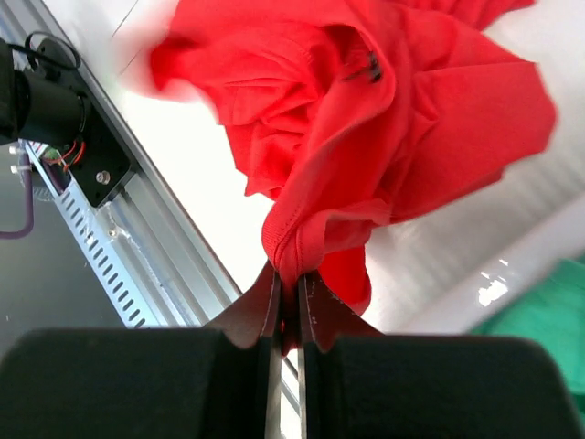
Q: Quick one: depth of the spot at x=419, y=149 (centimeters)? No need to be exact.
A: Approximately 23 centimeters.
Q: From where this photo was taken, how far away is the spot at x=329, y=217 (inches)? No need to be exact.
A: Roughly 5 inches from the viewpoint.
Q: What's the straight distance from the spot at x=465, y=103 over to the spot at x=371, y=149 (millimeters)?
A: Best guess: 75 millimeters.
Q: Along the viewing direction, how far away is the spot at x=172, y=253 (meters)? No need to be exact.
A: About 0.34 meters from the camera.
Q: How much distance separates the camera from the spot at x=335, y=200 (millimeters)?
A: Around 162 millimeters.
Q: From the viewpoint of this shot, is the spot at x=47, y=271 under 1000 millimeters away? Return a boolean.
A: True
